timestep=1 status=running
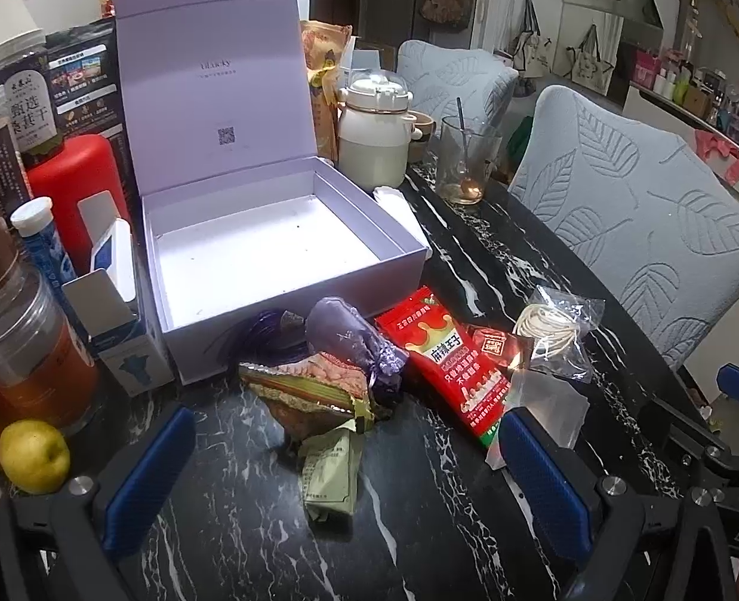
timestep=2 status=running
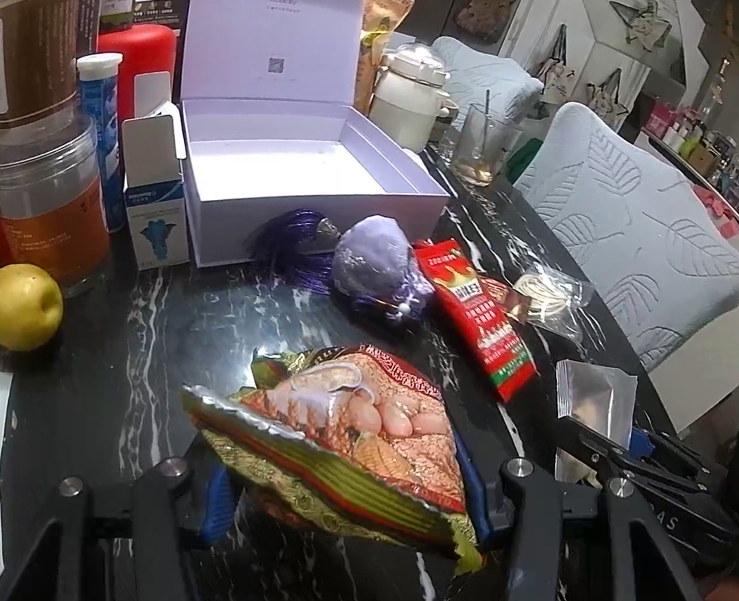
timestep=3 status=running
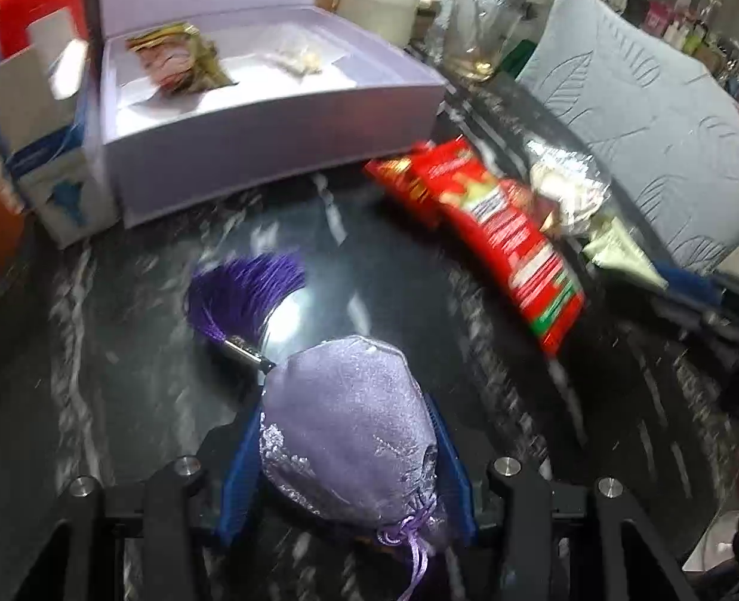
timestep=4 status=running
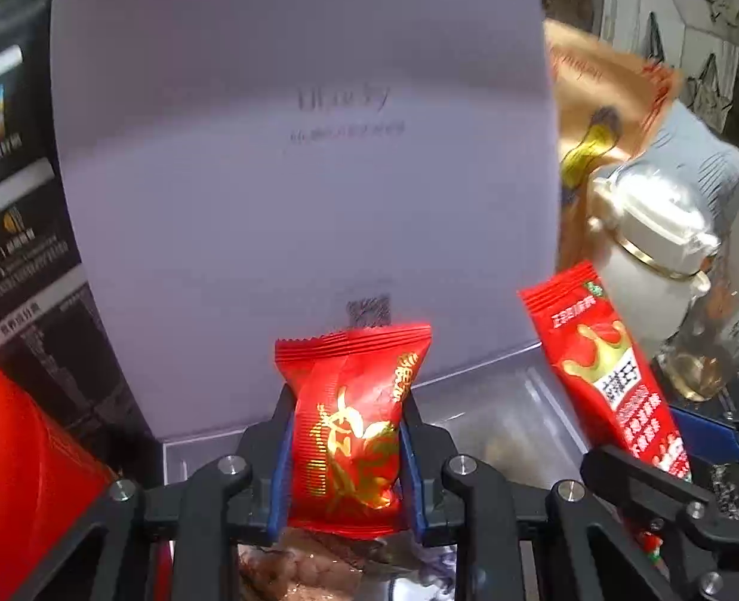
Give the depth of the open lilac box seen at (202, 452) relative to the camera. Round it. Relative to the camera, the open lilac box seen at (202, 452) sits at a depth of 15 cm.
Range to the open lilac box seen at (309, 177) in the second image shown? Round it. The depth of the open lilac box seen at (309, 177) in the second image shown is 38 cm.
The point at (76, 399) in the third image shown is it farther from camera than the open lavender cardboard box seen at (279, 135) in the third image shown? Nope
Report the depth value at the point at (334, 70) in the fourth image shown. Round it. The distance from the camera to the point at (334, 70) in the fourth image shown comes out to 11 cm.
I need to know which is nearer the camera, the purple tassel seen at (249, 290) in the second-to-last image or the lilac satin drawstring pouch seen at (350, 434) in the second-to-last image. In the depth comparison of the purple tassel seen at (249, 290) in the second-to-last image and the lilac satin drawstring pouch seen at (350, 434) in the second-to-last image, the closer one is the lilac satin drawstring pouch.
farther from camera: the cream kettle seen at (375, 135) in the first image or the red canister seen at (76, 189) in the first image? Given the cream kettle seen at (375, 135) in the first image and the red canister seen at (76, 189) in the first image, the farther one from the lens is the cream kettle.
